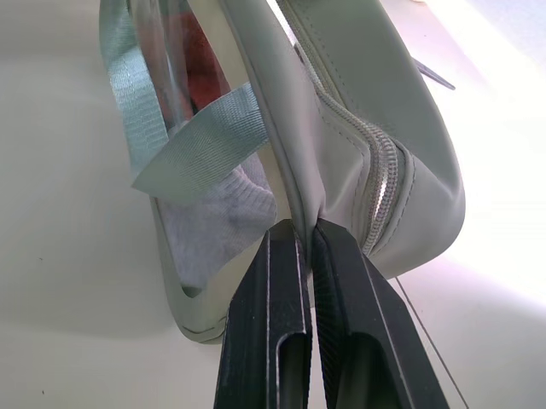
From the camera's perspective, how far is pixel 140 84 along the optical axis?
191 millimetres

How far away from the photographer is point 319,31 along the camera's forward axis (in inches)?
5.59

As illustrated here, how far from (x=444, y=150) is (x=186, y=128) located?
0.098m

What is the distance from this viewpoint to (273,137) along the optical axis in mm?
94

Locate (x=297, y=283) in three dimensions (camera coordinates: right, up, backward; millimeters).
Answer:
(6, -16, -67)

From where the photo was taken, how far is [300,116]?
9.9 centimetres

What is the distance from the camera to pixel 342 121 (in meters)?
0.115

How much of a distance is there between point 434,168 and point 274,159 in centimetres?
6.7

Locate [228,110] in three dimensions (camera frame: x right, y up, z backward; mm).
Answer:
(-13, 30, -107)

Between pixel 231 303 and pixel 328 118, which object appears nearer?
pixel 231 303

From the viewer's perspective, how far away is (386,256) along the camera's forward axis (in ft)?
0.411

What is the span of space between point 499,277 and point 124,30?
371 millimetres

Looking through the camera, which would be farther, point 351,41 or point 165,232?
point 165,232

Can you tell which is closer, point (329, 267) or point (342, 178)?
point (329, 267)

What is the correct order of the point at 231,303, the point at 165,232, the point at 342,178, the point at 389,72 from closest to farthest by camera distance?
the point at 231,303
the point at 342,178
the point at 389,72
the point at 165,232

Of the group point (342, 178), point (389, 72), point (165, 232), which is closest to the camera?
point (342, 178)

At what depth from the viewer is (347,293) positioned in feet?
0.211

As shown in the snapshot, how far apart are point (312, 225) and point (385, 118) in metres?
0.067

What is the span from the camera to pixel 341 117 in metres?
0.116

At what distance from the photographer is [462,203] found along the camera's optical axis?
5.22 inches

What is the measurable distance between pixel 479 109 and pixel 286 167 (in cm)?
50.3

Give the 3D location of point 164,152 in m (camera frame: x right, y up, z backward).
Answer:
(-0.040, 0.020, -0.129)

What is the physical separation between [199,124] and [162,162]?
2.9cm
